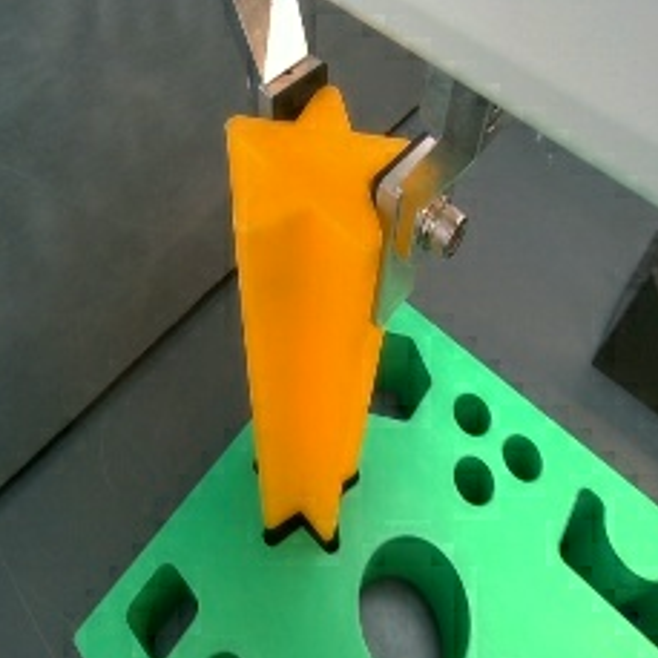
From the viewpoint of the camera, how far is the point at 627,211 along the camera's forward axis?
447 millimetres

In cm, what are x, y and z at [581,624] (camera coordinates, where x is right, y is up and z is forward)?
(11.8, -10.4, 21.2)

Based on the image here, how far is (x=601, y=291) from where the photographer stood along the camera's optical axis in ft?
1.28

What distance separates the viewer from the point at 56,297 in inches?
11.23

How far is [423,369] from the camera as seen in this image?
0.925 ft

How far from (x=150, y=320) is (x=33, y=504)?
116 mm

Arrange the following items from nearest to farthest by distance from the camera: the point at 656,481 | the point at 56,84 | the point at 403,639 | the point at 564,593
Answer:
1. the point at 564,593
2. the point at 403,639
3. the point at 56,84
4. the point at 656,481

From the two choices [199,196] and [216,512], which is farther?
[199,196]

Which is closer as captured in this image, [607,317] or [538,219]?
[607,317]

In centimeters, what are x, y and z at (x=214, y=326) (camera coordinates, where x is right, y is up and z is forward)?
(-8.9, 0.2, 34.6)

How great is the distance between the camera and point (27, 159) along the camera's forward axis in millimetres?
276

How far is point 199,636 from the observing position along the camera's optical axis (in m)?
0.20

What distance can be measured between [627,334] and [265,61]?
12.01 inches

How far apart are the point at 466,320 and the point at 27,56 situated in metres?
0.34

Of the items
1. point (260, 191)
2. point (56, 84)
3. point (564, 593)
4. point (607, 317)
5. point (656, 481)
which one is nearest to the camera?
point (260, 191)

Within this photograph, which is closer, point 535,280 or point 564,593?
point 564,593

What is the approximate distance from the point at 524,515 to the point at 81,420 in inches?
10.98

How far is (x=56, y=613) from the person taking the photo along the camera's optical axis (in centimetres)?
24.0

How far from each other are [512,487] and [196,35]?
325mm

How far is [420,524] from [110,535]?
7.20 inches

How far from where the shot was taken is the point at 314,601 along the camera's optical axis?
0.683 feet

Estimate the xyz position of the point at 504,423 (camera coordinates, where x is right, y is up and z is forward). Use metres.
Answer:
(0.100, -0.041, 0.262)

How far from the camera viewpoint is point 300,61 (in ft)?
0.46
